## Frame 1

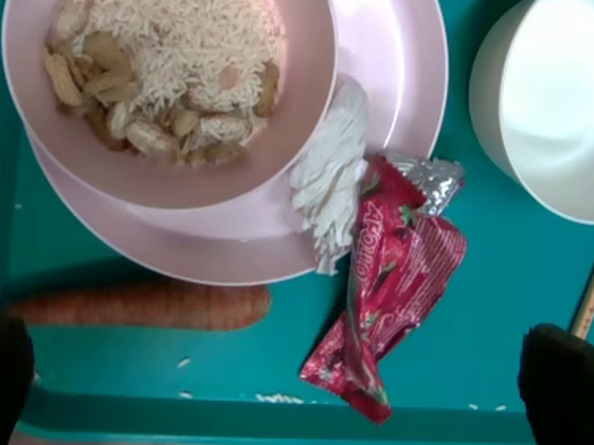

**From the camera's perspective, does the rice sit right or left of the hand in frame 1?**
left

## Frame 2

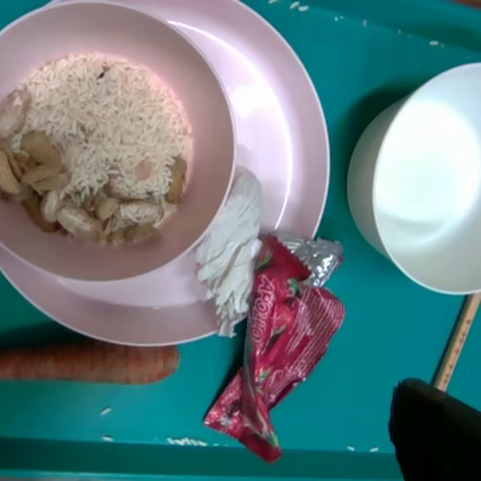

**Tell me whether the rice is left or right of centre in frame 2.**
left

